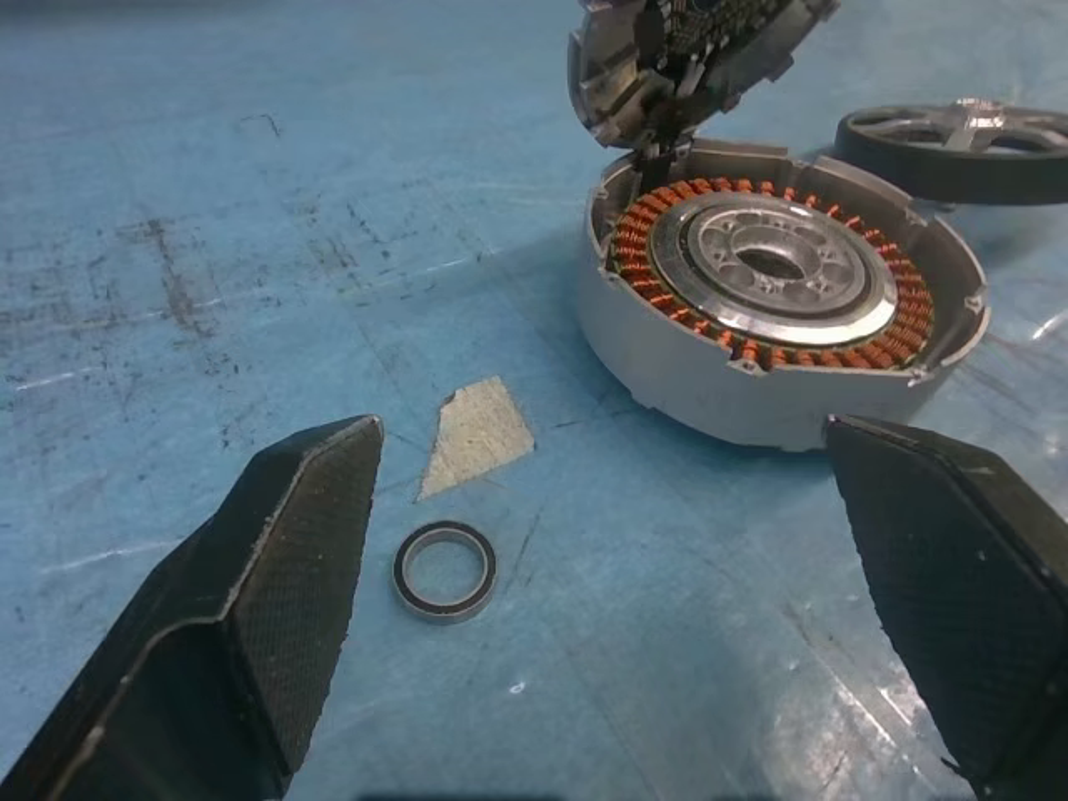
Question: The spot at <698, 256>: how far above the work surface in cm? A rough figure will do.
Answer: approximately 3 centimetres

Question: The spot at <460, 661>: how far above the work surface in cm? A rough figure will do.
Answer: approximately 0 centimetres

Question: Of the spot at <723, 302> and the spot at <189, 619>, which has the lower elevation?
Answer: the spot at <723, 302>

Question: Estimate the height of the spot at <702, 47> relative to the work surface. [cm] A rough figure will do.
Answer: approximately 6 centimetres

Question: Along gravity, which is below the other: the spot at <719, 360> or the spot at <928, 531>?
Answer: the spot at <719, 360>

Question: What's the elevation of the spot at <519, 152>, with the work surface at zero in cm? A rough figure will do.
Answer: approximately 0 centimetres

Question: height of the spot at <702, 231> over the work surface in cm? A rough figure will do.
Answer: approximately 3 centimetres

